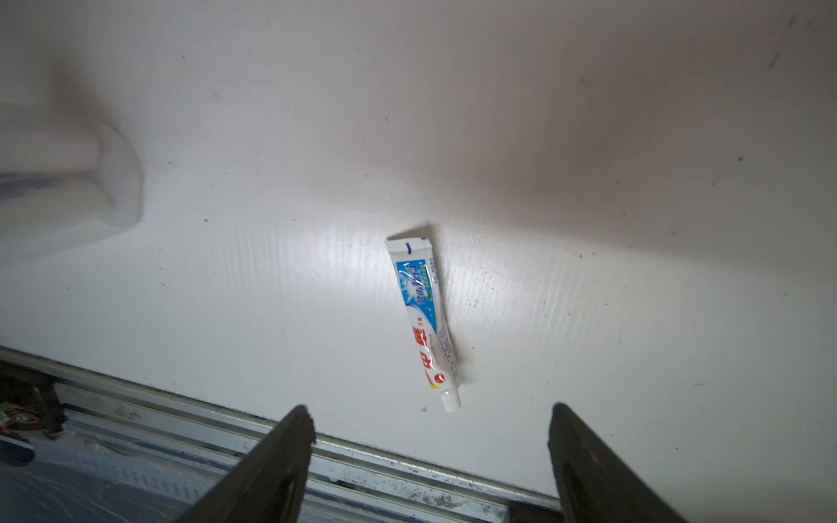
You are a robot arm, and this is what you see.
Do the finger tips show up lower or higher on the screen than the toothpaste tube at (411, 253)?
lower
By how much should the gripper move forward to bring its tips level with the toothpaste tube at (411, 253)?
approx. 3.5 inches
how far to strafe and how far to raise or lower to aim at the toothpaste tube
0.4 inches left; 0.5 inches up
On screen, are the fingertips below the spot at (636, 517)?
no
